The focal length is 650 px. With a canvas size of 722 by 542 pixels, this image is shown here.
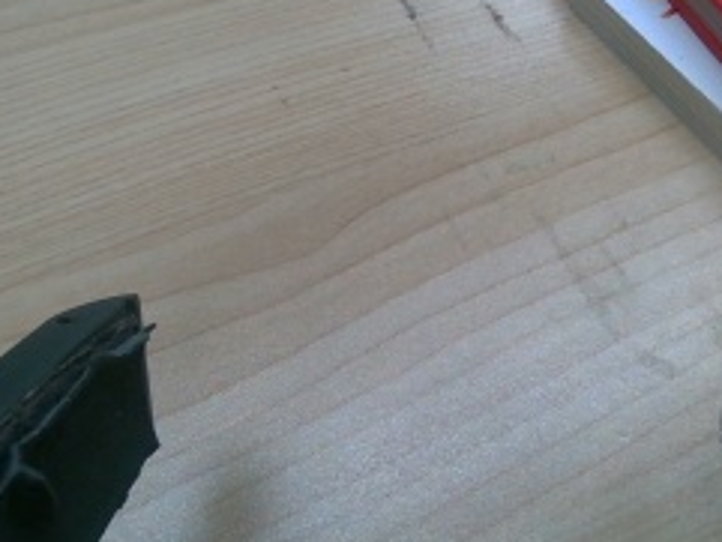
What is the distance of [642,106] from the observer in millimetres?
161

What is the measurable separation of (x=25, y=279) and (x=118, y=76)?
6.3 cm

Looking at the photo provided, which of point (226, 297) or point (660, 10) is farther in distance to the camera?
point (660, 10)

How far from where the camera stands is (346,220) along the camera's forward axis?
149 millimetres

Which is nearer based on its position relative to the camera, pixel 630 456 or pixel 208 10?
pixel 630 456

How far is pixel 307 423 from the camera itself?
0.127m

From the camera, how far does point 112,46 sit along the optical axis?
182 mm

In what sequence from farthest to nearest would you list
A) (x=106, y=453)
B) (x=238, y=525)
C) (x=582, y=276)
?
(x=582, y=276) > (x=238, y=525) > (x=106, y=453)

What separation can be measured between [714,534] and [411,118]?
111 mm

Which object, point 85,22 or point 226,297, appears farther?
point 85,22

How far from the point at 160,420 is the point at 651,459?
0.310 feet

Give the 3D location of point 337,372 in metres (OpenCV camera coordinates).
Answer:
(-0.005, 0.021, 0.131)

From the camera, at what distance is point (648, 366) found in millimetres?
128

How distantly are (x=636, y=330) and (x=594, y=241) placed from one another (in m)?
0.022

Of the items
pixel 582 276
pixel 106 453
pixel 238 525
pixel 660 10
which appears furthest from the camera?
pixel 660 10

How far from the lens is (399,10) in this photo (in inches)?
7.20

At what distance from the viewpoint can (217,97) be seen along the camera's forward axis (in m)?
0.170

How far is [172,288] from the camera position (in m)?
0.143

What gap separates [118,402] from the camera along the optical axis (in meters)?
0.081

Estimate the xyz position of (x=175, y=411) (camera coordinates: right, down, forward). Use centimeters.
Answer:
(-3.7, 2.8, 13.0)

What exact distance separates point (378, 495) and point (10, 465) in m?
0.073

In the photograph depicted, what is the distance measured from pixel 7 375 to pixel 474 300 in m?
0.092

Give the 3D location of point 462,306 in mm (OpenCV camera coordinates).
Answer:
(21, 8, 137)
